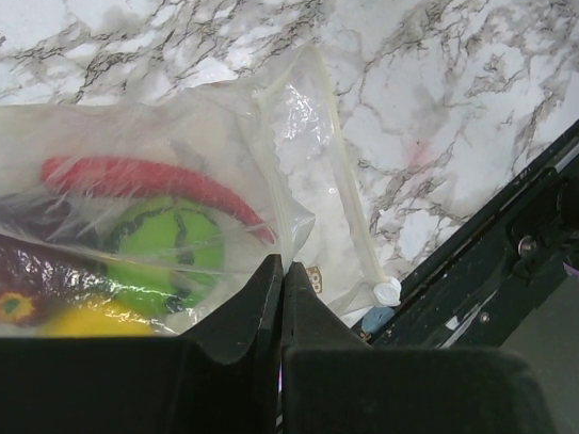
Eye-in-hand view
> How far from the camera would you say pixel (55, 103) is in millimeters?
303 millimetres.
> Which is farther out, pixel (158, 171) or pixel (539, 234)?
Pixel (539, 234).
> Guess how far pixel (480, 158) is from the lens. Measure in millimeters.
453 millimetres.
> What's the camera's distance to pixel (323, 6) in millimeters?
375 millimetres.
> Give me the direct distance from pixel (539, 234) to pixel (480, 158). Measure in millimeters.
123 millimetres.
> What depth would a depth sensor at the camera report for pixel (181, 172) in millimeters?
327 millimetres.
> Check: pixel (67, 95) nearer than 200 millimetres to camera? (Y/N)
N.
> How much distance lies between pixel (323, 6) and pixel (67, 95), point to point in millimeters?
228 millimetres.
